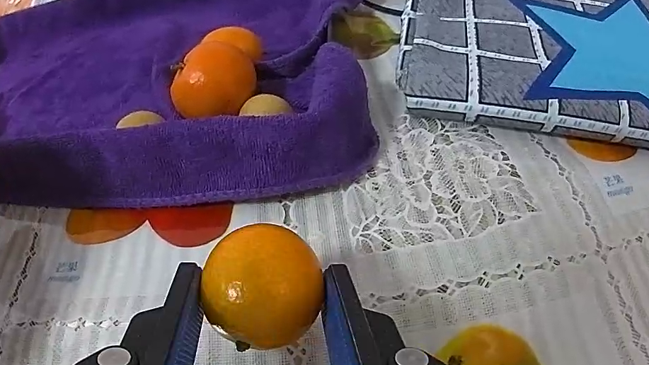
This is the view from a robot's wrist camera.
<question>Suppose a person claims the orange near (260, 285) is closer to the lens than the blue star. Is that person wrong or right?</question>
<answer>right</answer>
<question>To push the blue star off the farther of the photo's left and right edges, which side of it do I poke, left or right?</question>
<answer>right</answer>
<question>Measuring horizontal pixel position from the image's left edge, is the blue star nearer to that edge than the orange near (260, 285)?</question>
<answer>no</answer>
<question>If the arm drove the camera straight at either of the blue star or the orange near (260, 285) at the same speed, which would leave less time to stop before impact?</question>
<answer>the orange</answer>
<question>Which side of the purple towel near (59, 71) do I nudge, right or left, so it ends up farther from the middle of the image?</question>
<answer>right</answer>
